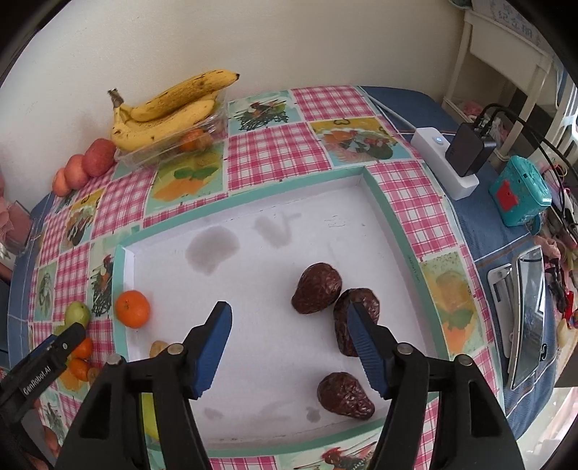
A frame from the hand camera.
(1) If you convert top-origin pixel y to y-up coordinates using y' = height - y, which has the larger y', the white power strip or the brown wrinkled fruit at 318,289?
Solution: the white power strip
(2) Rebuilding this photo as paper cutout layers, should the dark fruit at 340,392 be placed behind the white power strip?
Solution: no
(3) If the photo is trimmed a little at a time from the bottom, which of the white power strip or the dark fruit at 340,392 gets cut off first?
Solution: the dark fruit
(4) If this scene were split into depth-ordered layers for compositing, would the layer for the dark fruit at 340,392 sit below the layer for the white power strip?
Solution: no
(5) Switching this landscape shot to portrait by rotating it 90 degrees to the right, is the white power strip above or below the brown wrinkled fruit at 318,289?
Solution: below
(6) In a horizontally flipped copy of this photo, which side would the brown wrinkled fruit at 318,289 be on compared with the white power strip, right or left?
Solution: right
